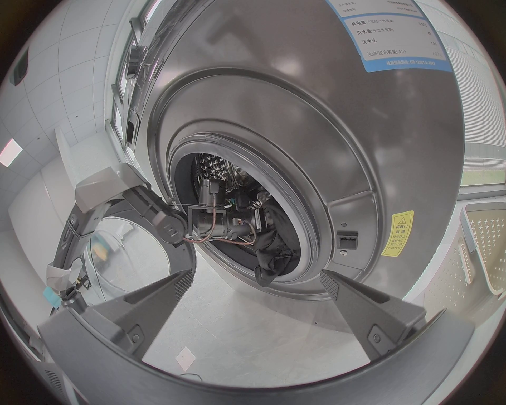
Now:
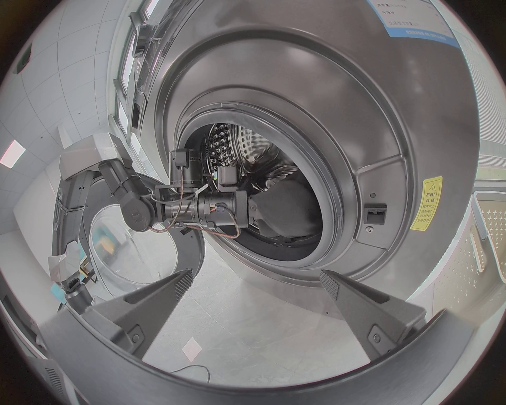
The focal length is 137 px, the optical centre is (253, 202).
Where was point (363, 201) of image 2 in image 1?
[335, 229]
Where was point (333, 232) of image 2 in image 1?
[310, 253]
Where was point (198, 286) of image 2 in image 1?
[191, 296]
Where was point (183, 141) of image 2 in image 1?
[174, 163]
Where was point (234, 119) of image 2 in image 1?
[217, 151]
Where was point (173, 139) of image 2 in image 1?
[165, 160]
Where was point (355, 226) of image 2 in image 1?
[330, 249]
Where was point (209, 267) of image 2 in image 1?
[201, 277]
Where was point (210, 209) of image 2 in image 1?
moved
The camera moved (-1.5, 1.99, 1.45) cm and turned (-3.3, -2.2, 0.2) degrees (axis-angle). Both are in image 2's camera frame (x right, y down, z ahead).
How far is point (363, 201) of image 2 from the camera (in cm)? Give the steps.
Match in image 1: (335, 229)
Lens distortion: too large to triangulate
Depth ≈ 10.5 cm
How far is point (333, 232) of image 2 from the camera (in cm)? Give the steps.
Match in image 1: (310, 253)
Lens distortion: too large to triangulate
Depth ≈ 14.2 cm
